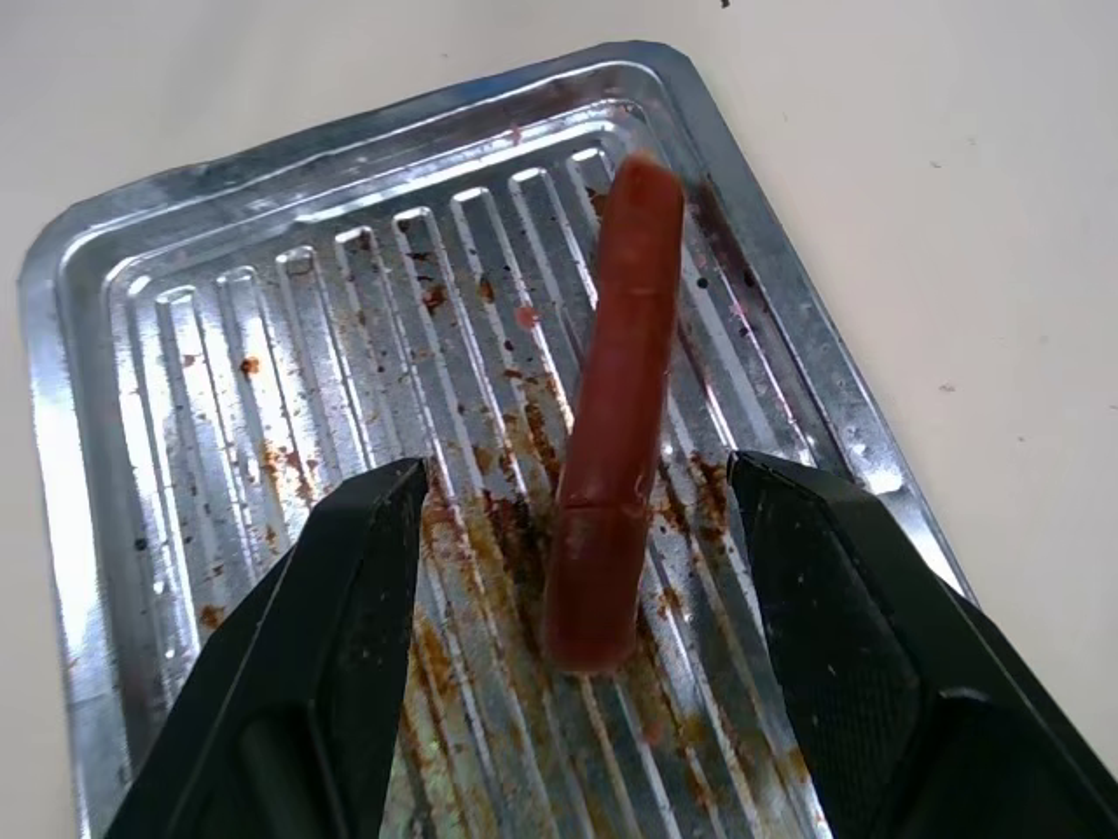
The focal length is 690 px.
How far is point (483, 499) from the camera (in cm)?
12.7
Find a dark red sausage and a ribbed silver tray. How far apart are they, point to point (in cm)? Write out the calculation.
Dark red sausage: pixel (612, 420), depth ≈ 11.5 cm
Ribbed silver tray: pixel (158, 315), depth ≈ 14.5 cm
Offset in the image plane ≈ 9.6 cm
Depth offset = 14.5 − 11.5 = 3.0 cm
Distance = √(offset in the image plane² + depth offset²) = √(9.6² + 3.0²) = 10.1 cm
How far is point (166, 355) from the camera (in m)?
0.142
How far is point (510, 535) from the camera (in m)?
0.124
